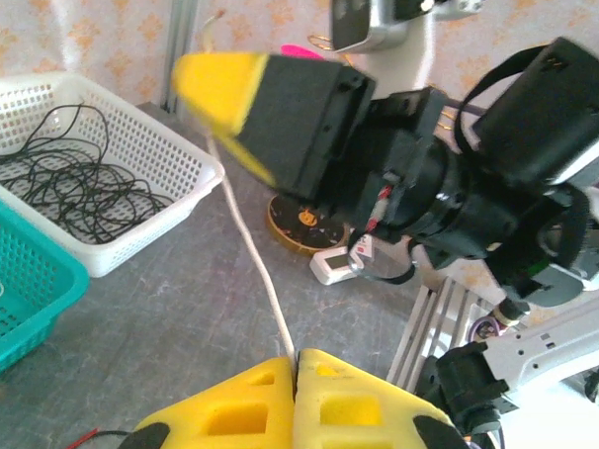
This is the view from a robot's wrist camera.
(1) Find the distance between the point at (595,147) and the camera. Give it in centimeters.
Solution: Approximately 18.7 cm.
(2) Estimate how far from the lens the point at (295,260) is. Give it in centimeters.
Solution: Roughly 66.7 cm from the viewpoint.
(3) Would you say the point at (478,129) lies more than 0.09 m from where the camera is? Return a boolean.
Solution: true
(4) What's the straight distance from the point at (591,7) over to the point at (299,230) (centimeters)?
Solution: Just about 51.5 cm.
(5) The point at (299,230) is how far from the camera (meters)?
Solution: It's roughly 0.694 m from the lens.
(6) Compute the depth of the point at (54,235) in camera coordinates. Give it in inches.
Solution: It's 16.4 in away.
